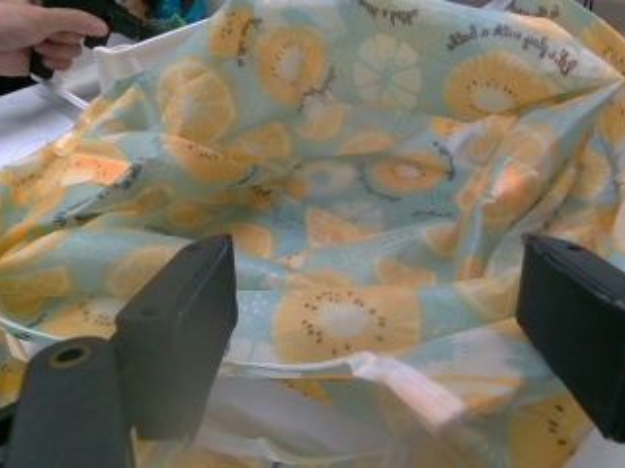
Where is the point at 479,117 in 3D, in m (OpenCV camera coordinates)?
(0.084, -0.059, 0.209)

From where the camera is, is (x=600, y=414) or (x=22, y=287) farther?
(x=22, y=287)

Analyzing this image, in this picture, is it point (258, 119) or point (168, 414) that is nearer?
point (168, 414)

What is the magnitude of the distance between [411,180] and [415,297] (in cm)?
12.9

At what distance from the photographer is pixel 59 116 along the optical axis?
0.462 meters

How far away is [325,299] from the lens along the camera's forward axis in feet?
0.462

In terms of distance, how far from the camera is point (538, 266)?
3.31 inches

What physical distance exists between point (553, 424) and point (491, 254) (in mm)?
81

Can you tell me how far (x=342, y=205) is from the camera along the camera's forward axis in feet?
0.831

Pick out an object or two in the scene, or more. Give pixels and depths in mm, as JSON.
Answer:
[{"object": "fabric bag", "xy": [366, 195], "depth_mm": 254}]

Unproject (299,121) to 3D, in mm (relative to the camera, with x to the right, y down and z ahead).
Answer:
(-7, -66, 250)

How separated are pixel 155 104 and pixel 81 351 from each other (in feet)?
0.683

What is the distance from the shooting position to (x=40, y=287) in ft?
0.573

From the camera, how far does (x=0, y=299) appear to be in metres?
0.175

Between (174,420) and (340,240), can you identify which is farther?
(340,240)

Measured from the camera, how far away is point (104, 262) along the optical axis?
0.556 feet

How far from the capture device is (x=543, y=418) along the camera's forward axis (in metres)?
0.098

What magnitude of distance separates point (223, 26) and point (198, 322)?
0.196 metres
